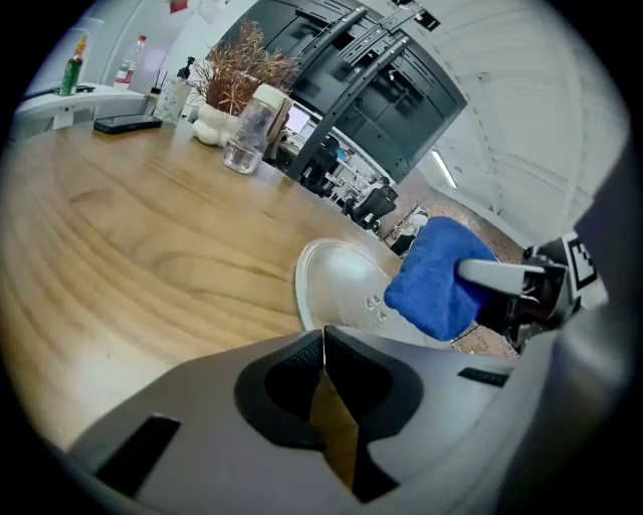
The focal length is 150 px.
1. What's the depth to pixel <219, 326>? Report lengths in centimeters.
Somewhere near 8.2 cm.
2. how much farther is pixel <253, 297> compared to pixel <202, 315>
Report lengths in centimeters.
That's about 3.4 cm.
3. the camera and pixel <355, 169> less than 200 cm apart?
no
